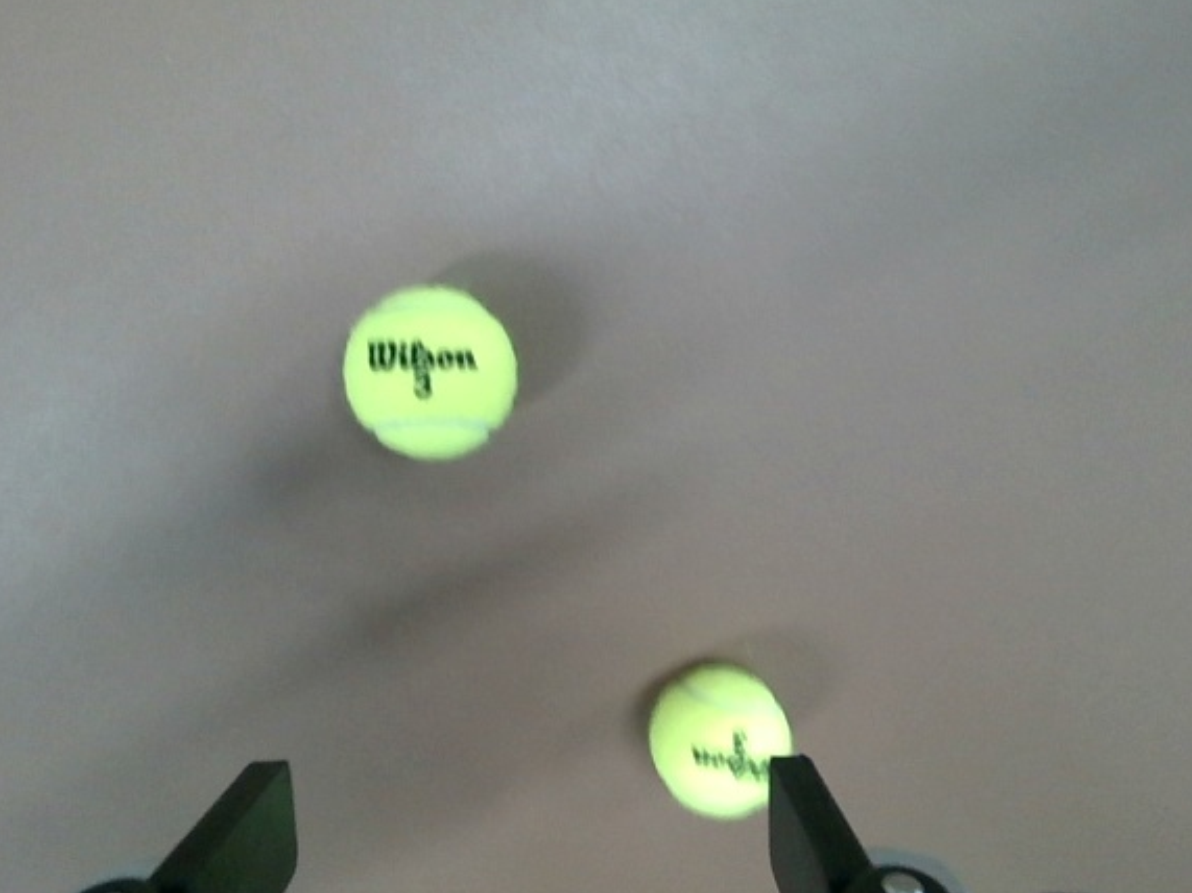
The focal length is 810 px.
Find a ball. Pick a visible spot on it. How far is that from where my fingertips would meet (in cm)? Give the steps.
Where the fingertips would meet: pixel (532, 773), depth: about 16.4 cm
Ball: pixel (428, 359), depth: about 30.4 cm
Forward = object depth - fingertip depth = 30.4 - 16.4 = 14.0 cm
Right of the fingertips: about -4.8 cm
Down from the fingertips: about -10.5 cm
Total distance = sqrt(forward^2 + right^2 + down^2) = sqrt(14.0^2 + (-4.8)^2 + (-10.5)^2) = 18.1 cm
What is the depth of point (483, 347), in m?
0.31
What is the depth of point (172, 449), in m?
0.37
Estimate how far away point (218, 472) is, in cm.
37.2
